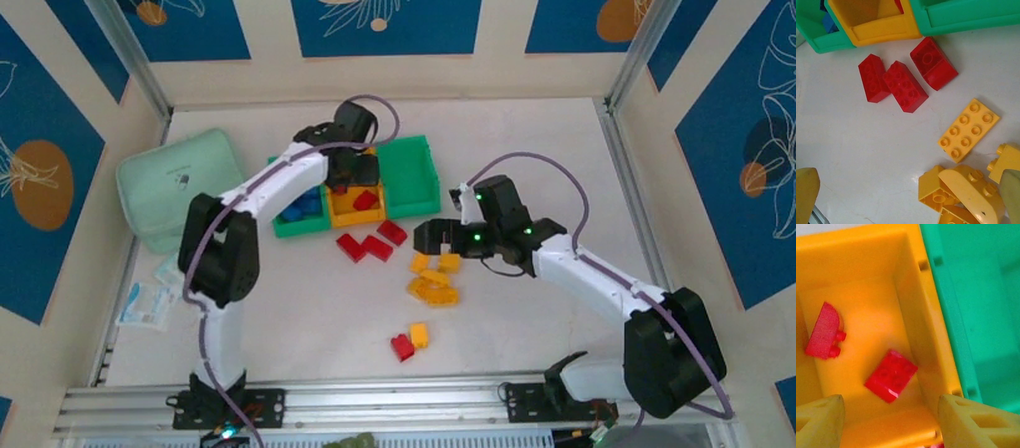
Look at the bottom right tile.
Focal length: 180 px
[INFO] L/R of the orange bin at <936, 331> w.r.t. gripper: right
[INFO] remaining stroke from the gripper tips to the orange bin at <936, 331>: 4 cm
